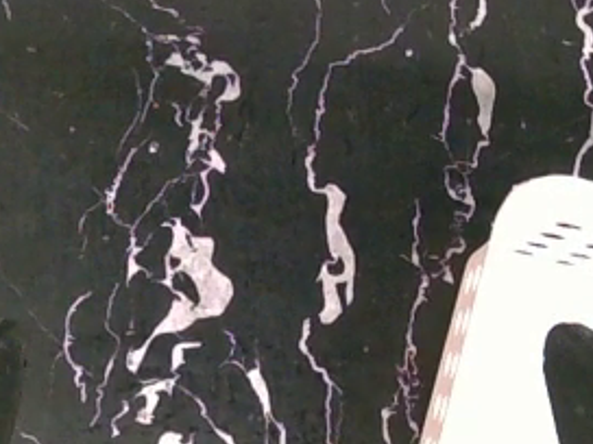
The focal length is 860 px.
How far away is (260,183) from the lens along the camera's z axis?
1.072 feet

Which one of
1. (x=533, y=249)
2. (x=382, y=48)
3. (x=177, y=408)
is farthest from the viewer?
(x=382, y=48)

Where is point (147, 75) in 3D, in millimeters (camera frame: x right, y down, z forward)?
(-58, -57, 332)

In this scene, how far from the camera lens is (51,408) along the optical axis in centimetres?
31.4

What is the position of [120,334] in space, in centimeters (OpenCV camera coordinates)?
(-6.5, 4.2, 31.8)

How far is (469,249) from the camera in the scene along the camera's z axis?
324 millimetres

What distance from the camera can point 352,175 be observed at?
327 mm

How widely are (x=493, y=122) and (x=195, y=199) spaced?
0.118 meters

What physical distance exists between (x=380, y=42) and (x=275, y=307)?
11.1cm

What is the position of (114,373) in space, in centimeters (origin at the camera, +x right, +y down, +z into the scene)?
(-6.8, 5.6, 31.6)

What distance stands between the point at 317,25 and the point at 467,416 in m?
0.159

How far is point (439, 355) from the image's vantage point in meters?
0.318

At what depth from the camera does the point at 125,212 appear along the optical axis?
12.78 inches

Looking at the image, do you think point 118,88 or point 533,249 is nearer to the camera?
point 533,249

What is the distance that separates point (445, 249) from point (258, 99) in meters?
0.092

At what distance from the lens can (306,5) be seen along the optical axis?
1.105 ft

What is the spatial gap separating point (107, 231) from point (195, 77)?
6.9 centimetres

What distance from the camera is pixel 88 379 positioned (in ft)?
1.035

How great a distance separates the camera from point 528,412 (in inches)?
12.04

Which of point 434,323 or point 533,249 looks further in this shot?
point 434,323

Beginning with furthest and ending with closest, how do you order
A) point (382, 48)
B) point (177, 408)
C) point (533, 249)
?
point (382, 48) > point (177, 408) > point (533, 249)

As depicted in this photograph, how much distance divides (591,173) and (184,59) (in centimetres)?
16.3
